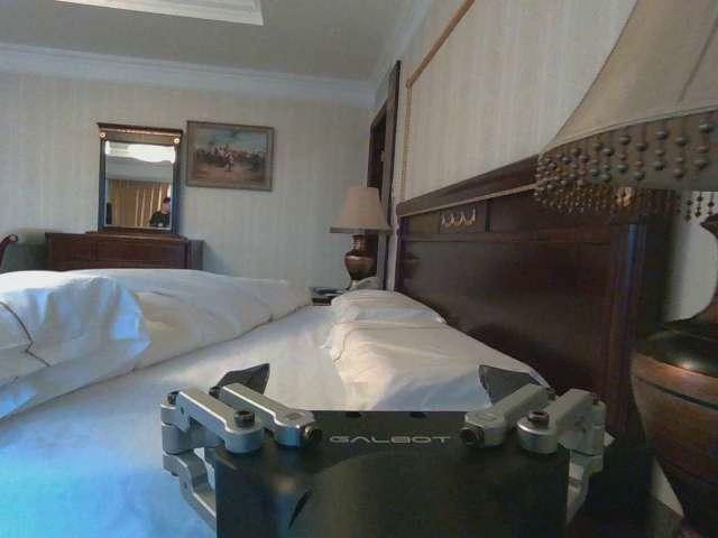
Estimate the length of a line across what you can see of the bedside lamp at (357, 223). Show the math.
Physical size ~ 52.6 cm
Opposite edges: (347, 193), (373, 267)
Apparent size = sqrt((373 - 347)**2 + (267 - 193)**2) = 78 px
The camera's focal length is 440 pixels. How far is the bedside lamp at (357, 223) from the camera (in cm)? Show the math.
Distance = focal length * physical size / apparent size = 440 * 52.6 / 78 = 296.7 cm
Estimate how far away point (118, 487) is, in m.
0.676
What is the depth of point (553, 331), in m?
1.011
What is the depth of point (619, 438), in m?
0.768
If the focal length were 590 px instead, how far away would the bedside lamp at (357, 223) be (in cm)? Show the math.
Distance = focal length * physical size / apparent size = 590 * 52.6 / 78 = 397.9 cm
